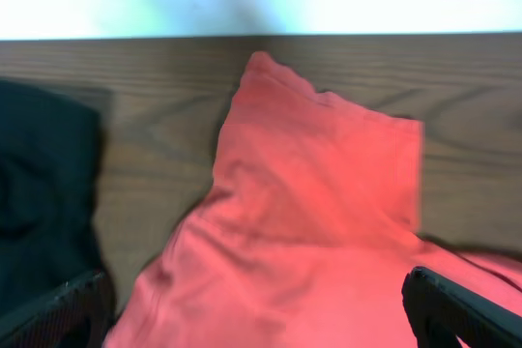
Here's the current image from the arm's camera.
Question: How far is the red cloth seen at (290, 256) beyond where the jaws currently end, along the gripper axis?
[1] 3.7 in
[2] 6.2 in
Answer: [2]

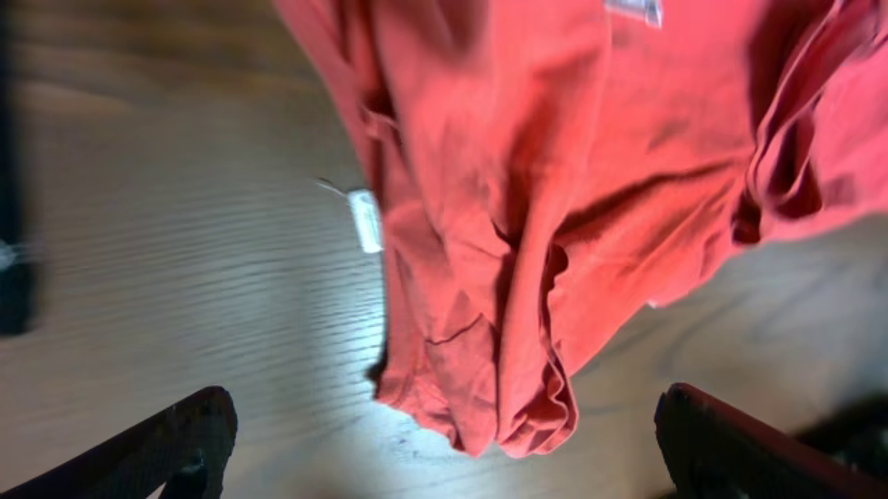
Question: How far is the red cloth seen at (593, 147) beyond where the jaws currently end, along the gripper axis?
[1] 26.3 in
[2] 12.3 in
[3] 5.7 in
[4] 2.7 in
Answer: [3]

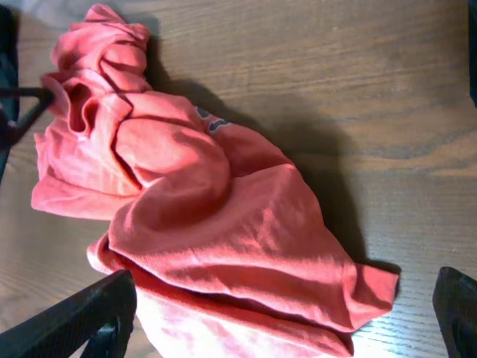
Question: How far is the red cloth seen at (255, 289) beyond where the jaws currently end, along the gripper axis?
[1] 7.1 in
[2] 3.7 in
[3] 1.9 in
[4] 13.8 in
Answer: [2]

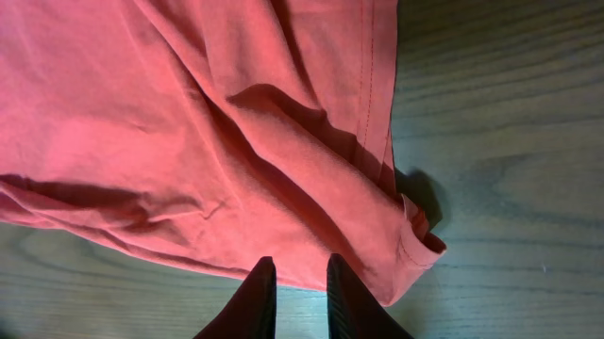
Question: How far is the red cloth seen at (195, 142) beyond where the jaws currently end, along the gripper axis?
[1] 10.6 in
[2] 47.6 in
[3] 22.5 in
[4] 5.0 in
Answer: [4]

